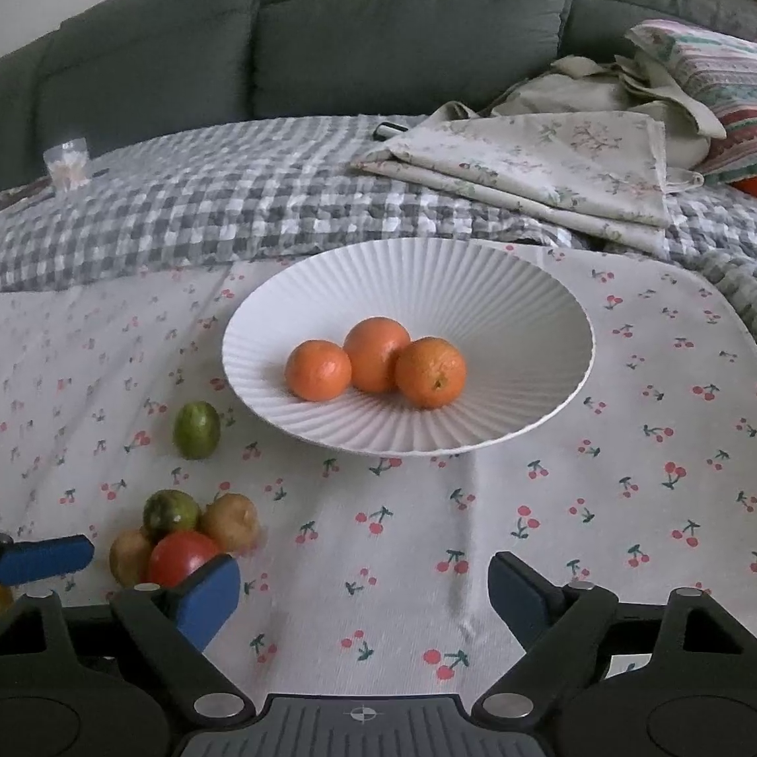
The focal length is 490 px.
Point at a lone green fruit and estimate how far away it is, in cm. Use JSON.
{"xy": [195, 431], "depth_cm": 25.8}
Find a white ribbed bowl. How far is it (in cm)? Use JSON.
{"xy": [530, 316], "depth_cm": 29.3}
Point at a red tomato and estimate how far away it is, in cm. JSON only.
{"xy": [183, 557], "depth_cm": 19.3}
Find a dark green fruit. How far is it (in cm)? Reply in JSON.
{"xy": [170, 509], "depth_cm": 21.5}
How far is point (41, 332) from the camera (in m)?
0.410
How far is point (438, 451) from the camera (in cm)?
20.7
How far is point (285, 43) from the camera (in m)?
0.698
